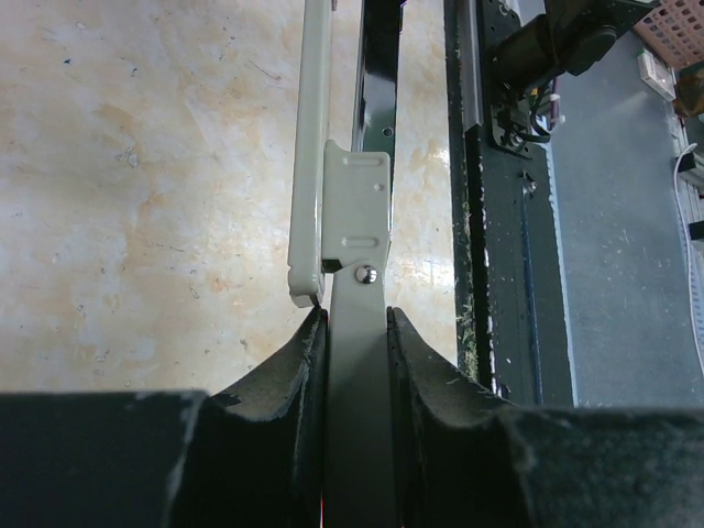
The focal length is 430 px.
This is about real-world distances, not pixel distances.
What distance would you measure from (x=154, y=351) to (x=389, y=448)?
0.578ft

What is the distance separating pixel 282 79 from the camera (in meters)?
0.322

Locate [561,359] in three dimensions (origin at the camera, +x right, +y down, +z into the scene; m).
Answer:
(0.208, 0.096, 0.436)

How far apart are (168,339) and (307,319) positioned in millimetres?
145

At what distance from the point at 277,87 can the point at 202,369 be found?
0.677 feet

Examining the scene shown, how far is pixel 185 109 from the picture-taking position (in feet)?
0.900

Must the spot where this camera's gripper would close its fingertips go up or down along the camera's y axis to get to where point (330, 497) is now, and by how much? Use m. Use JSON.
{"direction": "down", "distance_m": 0.037}

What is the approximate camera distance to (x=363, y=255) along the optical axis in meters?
0.127

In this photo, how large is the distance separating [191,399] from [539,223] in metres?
0.481

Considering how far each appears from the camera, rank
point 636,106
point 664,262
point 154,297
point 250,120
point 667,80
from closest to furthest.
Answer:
point 154,297
point 250,120
point 664,262
point 636,106
point 667,80

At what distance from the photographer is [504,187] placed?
1.470ft

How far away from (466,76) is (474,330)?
27.4 cm

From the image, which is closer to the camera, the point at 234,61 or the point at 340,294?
the point at 340,294

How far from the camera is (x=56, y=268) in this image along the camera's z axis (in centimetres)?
21.8

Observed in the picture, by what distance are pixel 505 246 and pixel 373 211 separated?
0.331 m

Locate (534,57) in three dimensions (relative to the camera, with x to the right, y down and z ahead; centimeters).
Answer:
(17.8, -20.9, 43.0)

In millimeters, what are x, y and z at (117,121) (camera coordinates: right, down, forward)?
(-141, -84, 249)

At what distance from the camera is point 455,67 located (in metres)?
0.460

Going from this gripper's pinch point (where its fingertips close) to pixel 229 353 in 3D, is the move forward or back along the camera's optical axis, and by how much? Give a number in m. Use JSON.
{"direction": "forward", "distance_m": 0.110}

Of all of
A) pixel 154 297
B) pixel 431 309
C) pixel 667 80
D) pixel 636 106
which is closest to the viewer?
pixel 154 297

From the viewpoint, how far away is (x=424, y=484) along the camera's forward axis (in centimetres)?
6.4

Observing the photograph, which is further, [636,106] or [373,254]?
[636,106]

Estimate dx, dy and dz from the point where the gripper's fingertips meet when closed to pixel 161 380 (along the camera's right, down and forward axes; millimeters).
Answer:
(-109, 44, 86)

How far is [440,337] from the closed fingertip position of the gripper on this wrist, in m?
0.224

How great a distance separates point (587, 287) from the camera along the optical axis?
0.494 meters

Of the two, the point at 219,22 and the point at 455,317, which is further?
the point at 455,317

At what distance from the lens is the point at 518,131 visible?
1.510 feet
